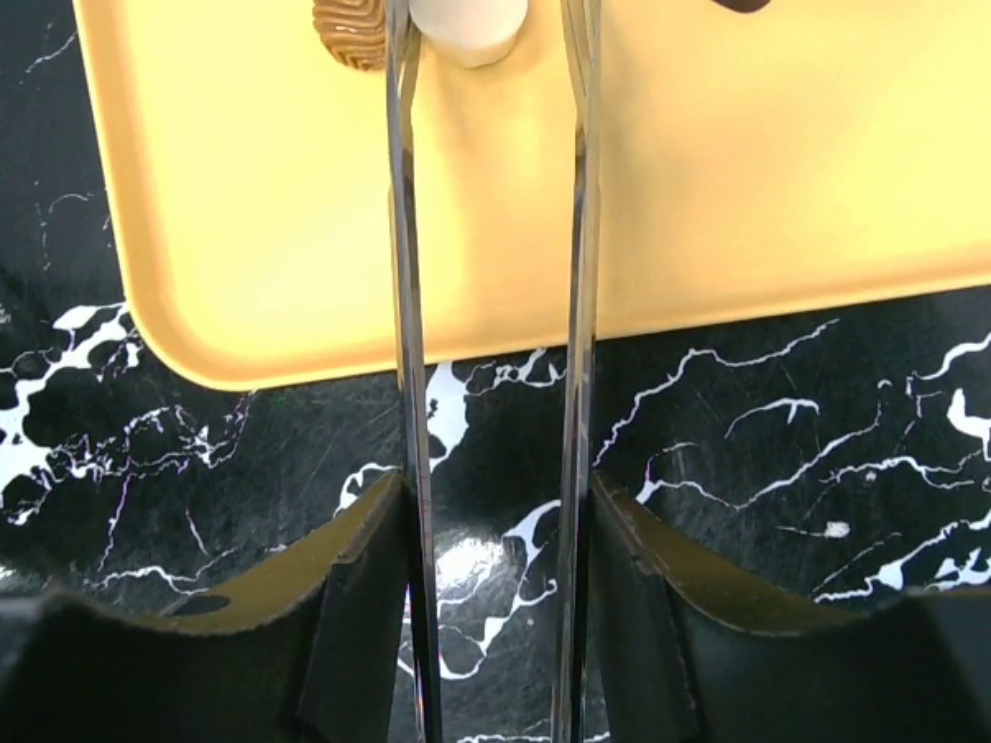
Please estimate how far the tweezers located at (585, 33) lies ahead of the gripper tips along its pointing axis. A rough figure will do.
116 mm.
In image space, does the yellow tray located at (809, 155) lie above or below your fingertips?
Above.
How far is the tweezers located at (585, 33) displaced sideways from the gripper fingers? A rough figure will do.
Right 26 mm.
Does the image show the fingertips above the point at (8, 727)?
Yep.
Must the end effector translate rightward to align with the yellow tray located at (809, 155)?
Yep.
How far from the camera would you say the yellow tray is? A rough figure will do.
178 mm.
